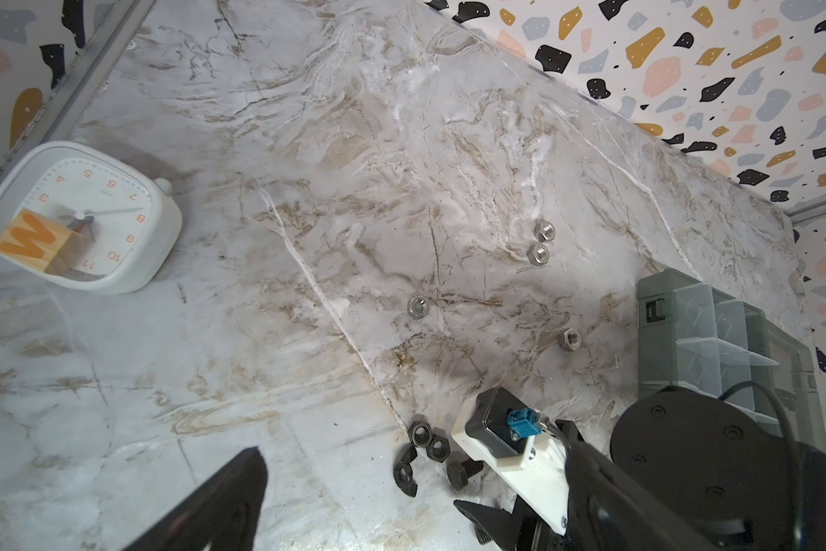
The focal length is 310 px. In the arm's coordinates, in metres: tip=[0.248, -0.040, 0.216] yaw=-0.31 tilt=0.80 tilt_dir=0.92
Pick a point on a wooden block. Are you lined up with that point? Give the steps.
Wooden block: at (52, 244)
Spot straight below the gripper: (339, 414)
Gap right in the picture ≈ -0.196 m
Gap up in the picture ≈ 0.108 m
Picture right, in the arm's axes = (cos(yaw), sin(yaw)) = (cos(-0.31), sin(-0.31)) = (0.952, -0.305)
Picture up, in the arm's axes = (-sin(yaw), cos(yaw)) = (0.305, 0.952)
Move = gap right · picture right + gap up · picture up = -0.196 · (0.952, -0.305) + 0.108 · (0.305, 0.952) = (-0.154, 0.163) m
Goal = tip + move = (0.248, -0.040) + (-0.154, 0.163) = (0.094, 0.123) m
Length of the move = √((-0.154)² + 0.163²) = 0.224 m
Lined up (within 0.02 m)? 0.224 ≥ 0.02, so no
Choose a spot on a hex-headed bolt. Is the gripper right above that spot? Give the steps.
Hex-headed bolt: at (538, 255)
Spot straight below the gripper: (339, 414)
Gap right in the picture ≈ 0.240 m
Gap up in the picture ≈ 0.175 m
Picture right, in the arm's axes = (cos(yaw), sin(yaw)) = (cos(-0.31), sin(-0.31)) = (0.952, -0.305)
Picture up, in the arm's axes = (-sin(yaw), cos(yaw)) = (0.305, 0.952)
Move = gap right · picture right + gap up · picture up = 0.240 · (0.952, -0.305) + 0.175 · (0.305, 0.952) = (0.282, 0.093) m
Goal = tip + move = (0.248, -0.040) + (0.282, 0.093) = (0.530, 0.053) m
Length of the move = √(0.282² + 0.093²) = 0.297 m
Lined up (within 0.02 m)? 0.297 ≥ 0.02, so no
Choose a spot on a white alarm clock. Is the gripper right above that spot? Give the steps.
White alarm clock: at (67, 182)
Spot straight below the gripper: (339, 414)
Gap right in the picture ≈ -0.211 m
Gap up in the picture ≈ 0.159 m
Picture right, in the arm's axes = (cos(yaw), sin(yaw)) = (cos(-0.31), sin(-0.31)) = (0.952, -0.305)
Picture up, in the arm's axes = (-sin(yaw), cos(yaw)) = (0.305, 0.952)
Move = gap right · picture right + gap up · picture up = -0.211 · (0.952, -0.305) + 0.159 · (0.305, 0.952) = (-0.152, 0.216) m
Goal = tip + move = (0.248, -0.040) + (-0.152, 0.216) = (0.096, 0.176) m
Length of the move = √((-0.152)² + 0.216²) = 0.264 m
Lined up (within 0.02 m)? 0.264 ≥ 0.02, so no
